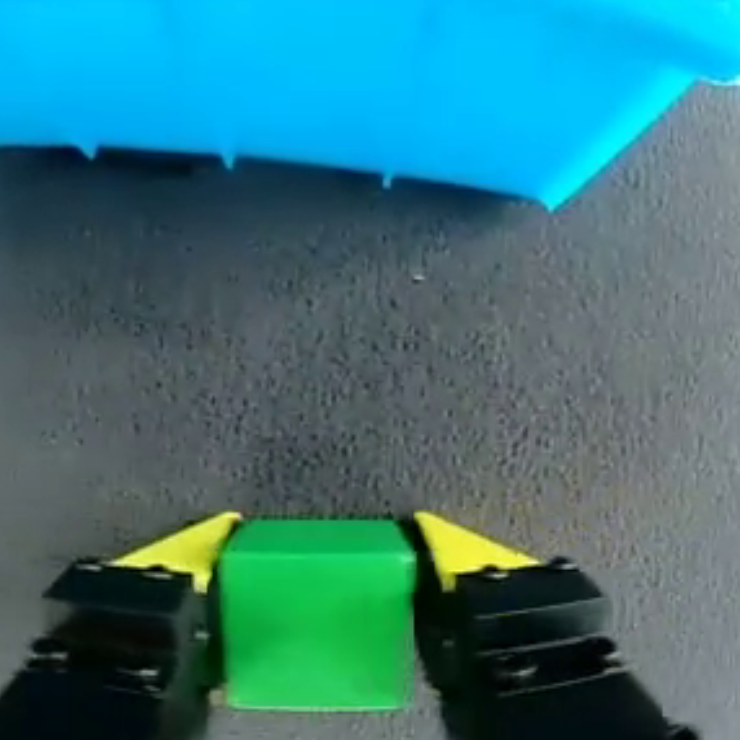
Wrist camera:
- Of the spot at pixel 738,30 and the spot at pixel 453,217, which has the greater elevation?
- The spot at pixel 738,30
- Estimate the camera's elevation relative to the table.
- Approximately 0.110 m
